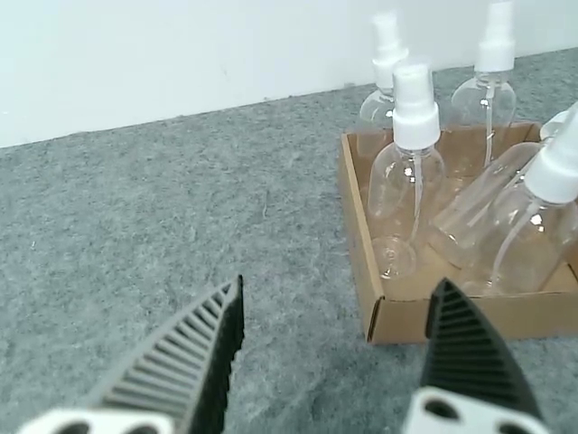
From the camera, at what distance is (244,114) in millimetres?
521

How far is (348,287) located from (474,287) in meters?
0.092

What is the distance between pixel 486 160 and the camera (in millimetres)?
370

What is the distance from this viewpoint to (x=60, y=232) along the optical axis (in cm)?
39.8

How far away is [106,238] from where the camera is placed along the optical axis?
0.388m

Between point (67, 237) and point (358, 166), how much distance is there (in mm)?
285

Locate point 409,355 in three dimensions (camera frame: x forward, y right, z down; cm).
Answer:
(28.0, 8.3, 9.3)

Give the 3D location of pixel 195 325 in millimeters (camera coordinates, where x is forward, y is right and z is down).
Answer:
(100, -23, 26)

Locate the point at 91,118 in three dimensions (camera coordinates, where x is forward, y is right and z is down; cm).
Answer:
(54.4, -26.2, -13.4)

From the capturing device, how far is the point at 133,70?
51.5 cm

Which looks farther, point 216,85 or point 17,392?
point 216,85

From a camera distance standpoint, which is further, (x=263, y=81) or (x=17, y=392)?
(x=263, y=81)

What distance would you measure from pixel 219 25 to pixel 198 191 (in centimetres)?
21.8

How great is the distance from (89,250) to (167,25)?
0.933 feet

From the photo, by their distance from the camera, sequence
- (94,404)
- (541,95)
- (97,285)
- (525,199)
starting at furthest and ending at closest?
(541,95), (97,285), (525,199), (94,404)

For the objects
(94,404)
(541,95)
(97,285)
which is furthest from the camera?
(541,95)

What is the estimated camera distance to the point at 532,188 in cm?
23.6

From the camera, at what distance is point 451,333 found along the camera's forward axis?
0.103m

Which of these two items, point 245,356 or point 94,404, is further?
point 245,356

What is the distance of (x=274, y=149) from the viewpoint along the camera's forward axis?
0.465 metres

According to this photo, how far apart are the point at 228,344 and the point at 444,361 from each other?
0.171ft

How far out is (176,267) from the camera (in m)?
0.356

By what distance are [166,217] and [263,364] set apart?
186mm
